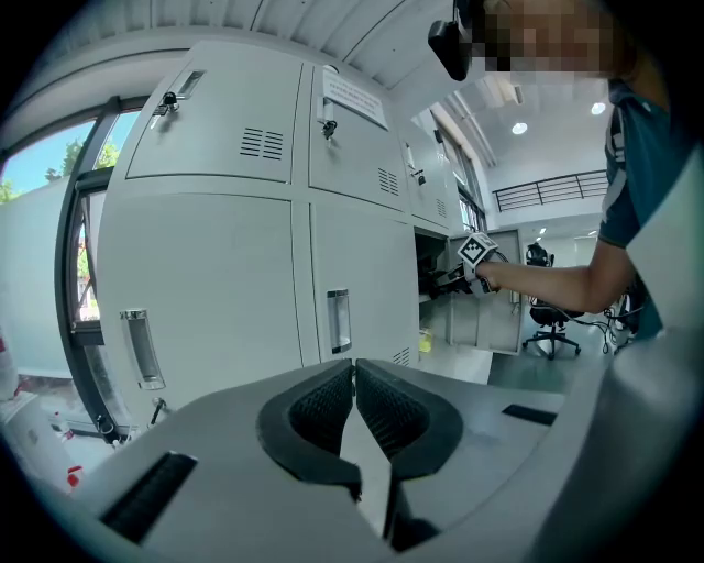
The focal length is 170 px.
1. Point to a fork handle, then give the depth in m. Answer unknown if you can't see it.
unknown
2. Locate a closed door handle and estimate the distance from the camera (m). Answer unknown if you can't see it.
column 338, row 320, 0.28 m
